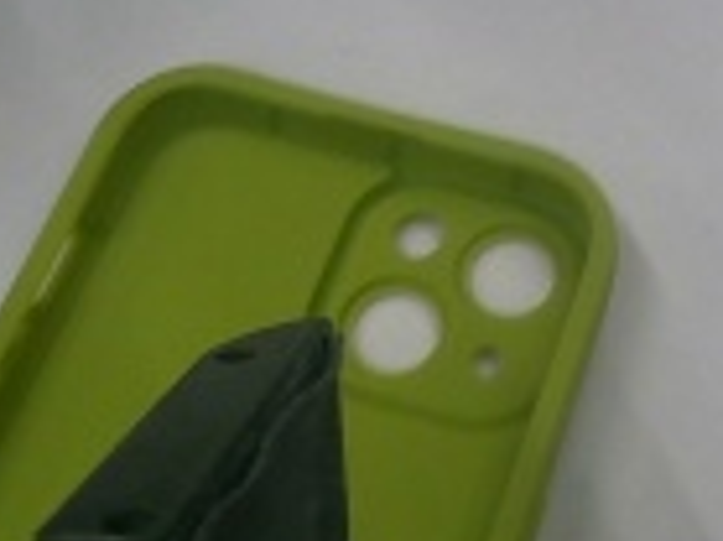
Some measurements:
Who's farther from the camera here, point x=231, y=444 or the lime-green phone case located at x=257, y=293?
the lime-green phone case located at x=257, y=293
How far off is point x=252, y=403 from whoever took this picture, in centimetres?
8.6 cm
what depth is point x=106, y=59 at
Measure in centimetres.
19.7 cm
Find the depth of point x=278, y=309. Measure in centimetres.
17.2 cm
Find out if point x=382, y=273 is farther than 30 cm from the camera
no
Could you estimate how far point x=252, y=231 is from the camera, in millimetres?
178 mm
